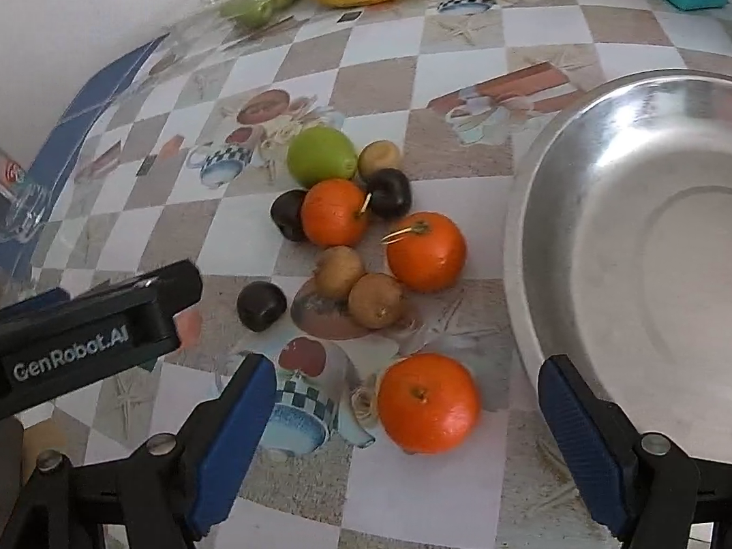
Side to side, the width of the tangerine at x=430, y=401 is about 4 cm.
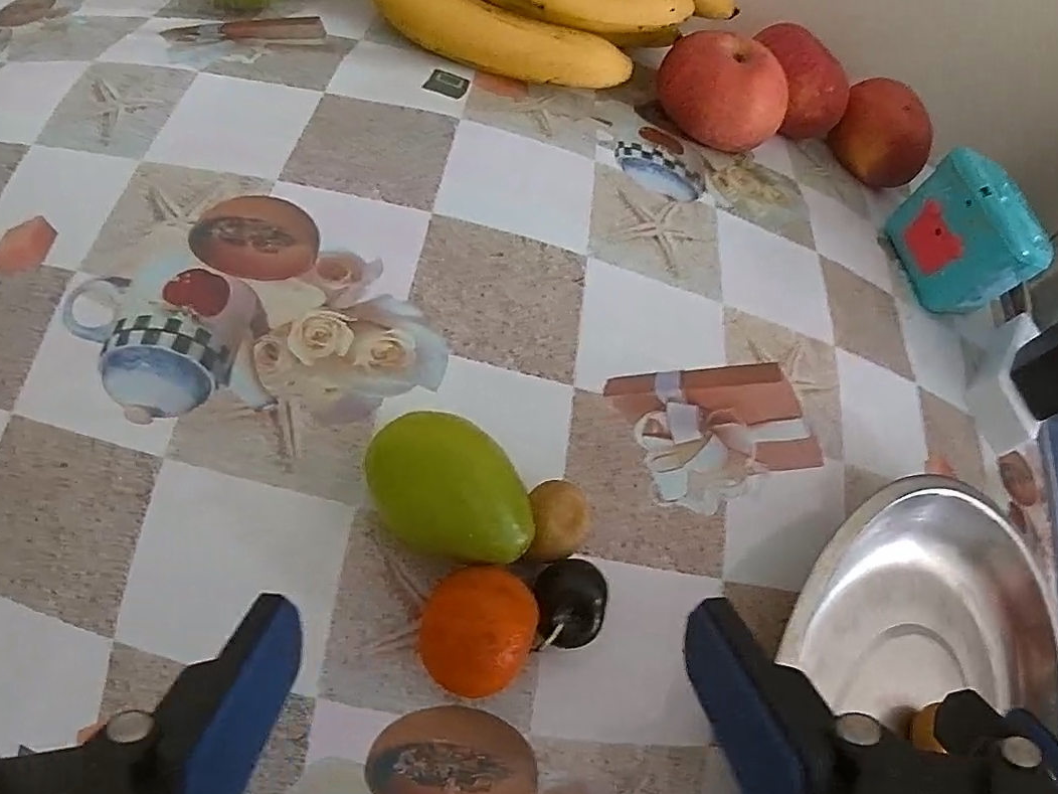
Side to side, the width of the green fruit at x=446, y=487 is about 4 cm.
